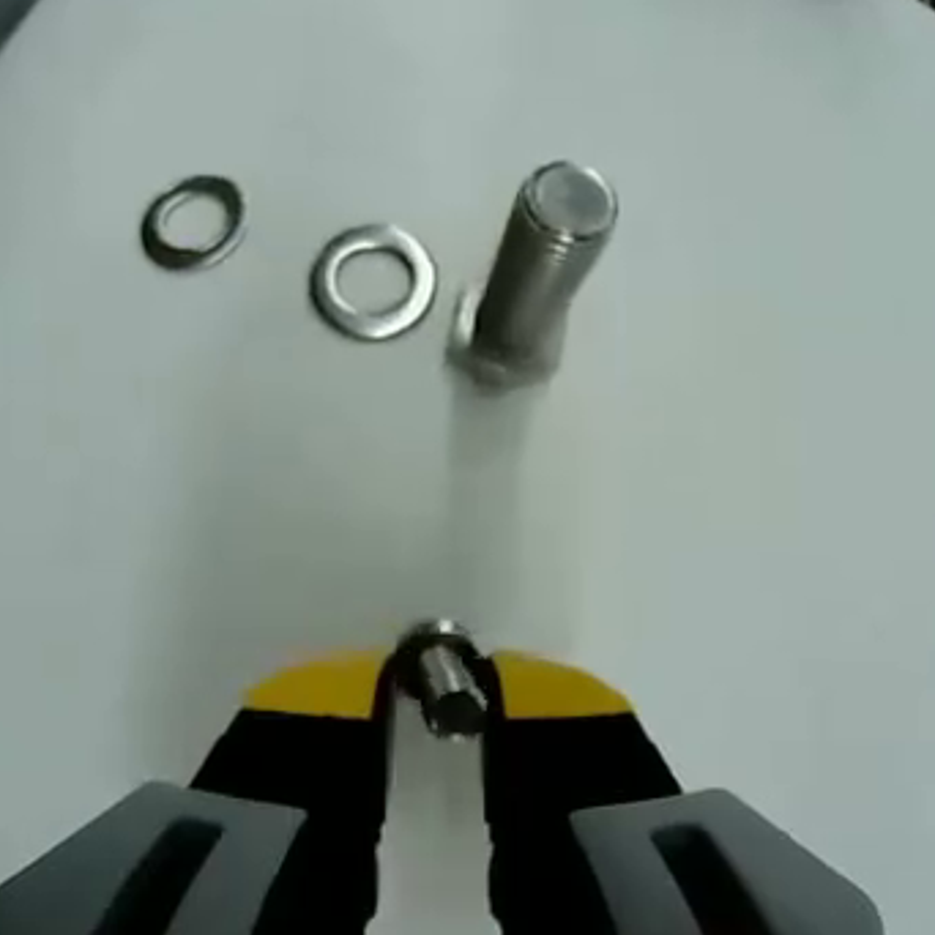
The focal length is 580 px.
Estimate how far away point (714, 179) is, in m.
0.182
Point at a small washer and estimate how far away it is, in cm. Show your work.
Pixel: (356, 241)
Edges: (313, 282), (436, 282)
Span in the image = 436 − 313 = 123 px
Physical span ≈ 3.5 cm
Distance from the camera = focal length × physical span / span in the image = 580 × 3.5 / 123 = 16.5 cm
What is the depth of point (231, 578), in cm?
13.7
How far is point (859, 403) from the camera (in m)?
0.160
